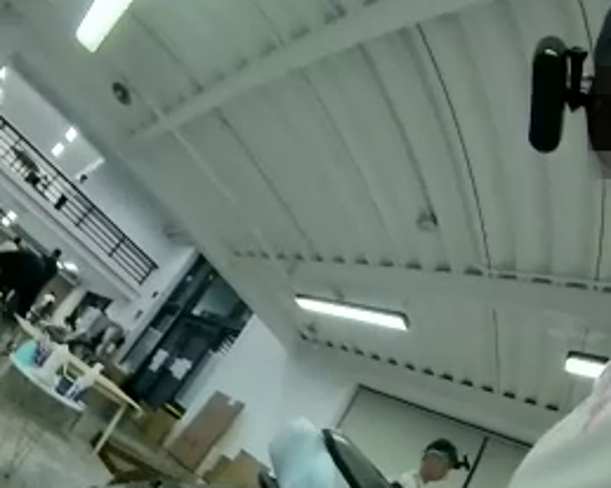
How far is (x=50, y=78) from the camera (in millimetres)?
2643

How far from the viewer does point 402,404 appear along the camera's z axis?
14.149ft

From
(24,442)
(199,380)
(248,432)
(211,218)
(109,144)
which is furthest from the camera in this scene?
(199,380)

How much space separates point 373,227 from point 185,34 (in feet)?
6.247

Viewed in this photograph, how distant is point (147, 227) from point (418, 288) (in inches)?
148.22

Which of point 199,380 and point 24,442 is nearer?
point 24,442

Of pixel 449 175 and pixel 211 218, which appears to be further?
pixel 211 218

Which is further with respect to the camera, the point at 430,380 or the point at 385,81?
the point at 430,380

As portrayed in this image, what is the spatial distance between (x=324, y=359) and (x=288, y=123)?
135.72 inches

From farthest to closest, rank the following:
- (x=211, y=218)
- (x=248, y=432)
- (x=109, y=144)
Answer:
(x=248, y=432), (x=211, y=218), (x=109, y=144)

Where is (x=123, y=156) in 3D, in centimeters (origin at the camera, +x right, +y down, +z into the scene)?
(-171.5, -93.6, 322.2)

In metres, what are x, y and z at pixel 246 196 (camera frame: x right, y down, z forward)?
(-0.524, -0.443, 3.350)

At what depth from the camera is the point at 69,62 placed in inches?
105.02

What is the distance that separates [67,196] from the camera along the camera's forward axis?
4.277m

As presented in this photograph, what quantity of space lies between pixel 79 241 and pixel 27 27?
2.910 metres

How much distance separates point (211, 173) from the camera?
2.976 m

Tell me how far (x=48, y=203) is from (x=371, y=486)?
17.466ft

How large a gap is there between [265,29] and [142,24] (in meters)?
0.939

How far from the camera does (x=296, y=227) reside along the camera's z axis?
11.097ft

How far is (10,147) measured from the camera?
3.812 m

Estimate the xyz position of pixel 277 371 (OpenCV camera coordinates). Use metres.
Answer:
(-0.329, 1.803, 4.993)

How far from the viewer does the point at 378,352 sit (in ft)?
14.741

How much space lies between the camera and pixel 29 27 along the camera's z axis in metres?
2.408
